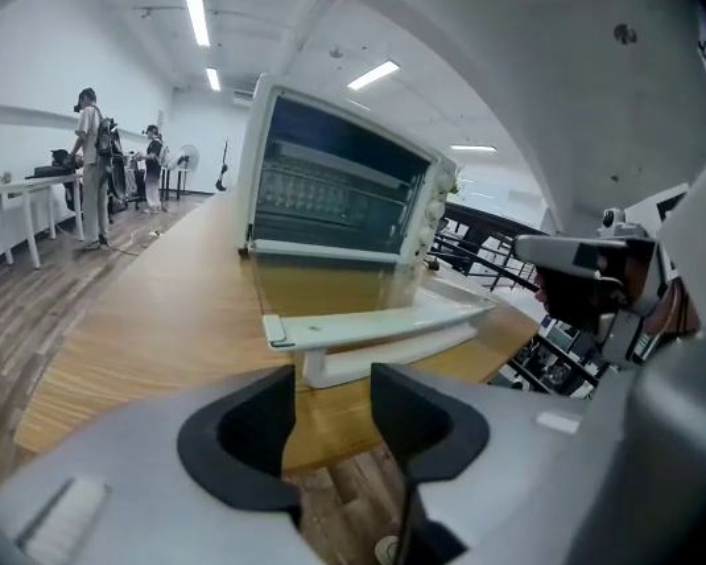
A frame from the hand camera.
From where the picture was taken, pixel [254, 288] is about 23 centimeters away.
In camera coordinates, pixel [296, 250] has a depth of 35 centimeters.
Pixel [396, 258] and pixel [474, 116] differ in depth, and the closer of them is pixel [396, 258].
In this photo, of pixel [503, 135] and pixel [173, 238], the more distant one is pixel [503, 135].
